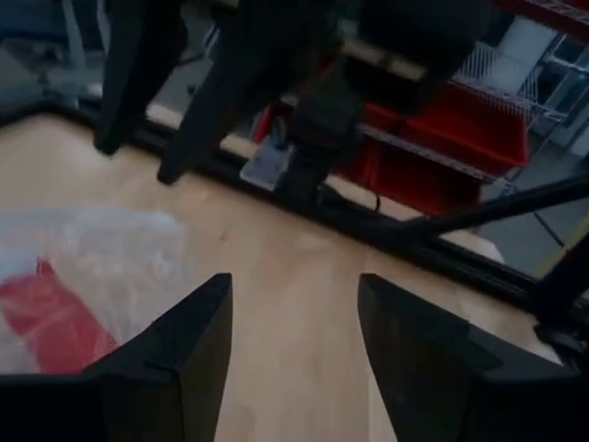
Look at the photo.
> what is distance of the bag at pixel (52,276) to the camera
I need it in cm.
That's 26 centimetres.
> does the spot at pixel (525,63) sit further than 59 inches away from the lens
Yes
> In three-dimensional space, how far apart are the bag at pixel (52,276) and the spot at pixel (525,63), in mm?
Roughly 2478 millimetres.
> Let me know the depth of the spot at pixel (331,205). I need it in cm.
The camera is 57 centimetres from the spot at pixel (331,205).
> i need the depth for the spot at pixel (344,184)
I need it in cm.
About 70 centimetres.
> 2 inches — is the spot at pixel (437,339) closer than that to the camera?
No
